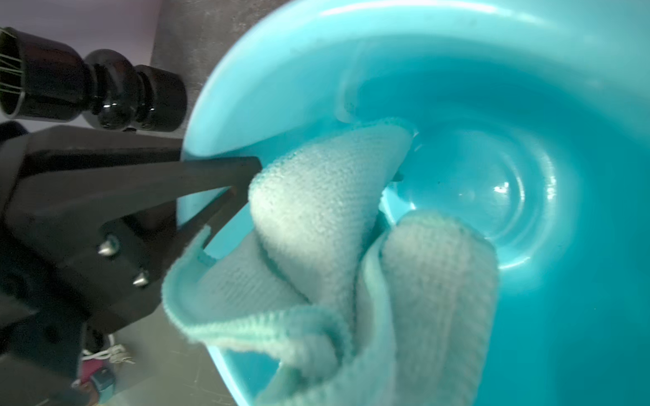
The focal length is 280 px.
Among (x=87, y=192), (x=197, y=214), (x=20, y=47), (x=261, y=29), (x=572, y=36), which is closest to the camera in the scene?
(x=572, y=36)

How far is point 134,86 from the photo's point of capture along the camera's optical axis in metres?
0.382

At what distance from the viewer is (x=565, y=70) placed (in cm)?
5.2

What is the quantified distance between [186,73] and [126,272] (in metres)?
0.392

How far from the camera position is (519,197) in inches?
5.52

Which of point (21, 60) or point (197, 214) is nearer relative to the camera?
point (197, 214)

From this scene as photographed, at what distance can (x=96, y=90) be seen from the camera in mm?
361

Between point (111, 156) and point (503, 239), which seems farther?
point (503, 239)

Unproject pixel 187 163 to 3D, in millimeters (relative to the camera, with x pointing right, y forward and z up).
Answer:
(-52, 107, 14)

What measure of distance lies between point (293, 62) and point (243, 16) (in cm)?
34.8

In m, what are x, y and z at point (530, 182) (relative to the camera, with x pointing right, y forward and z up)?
(0.100, 0.135, 0.010)

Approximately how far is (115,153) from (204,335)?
0.250 feet

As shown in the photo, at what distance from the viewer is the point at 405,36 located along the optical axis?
5.6 cm

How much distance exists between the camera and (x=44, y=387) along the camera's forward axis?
9.5 cm

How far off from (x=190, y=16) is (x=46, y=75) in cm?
18.9

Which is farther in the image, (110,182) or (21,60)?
(21,60)

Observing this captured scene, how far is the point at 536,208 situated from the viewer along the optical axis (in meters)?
0.138

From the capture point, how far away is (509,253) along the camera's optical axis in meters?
0.150

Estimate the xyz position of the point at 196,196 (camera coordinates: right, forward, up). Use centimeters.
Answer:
(-5.6, 12.5, 0.3)

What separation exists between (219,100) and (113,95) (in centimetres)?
38.5

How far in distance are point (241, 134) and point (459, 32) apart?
0.274 feet

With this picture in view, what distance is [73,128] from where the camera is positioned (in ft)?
0.356

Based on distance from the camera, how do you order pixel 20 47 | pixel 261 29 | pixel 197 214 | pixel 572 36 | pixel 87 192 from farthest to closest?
pixel 20 47, pixel 197 214, pixel 87 192, pixel 261 29, pixel 572 36
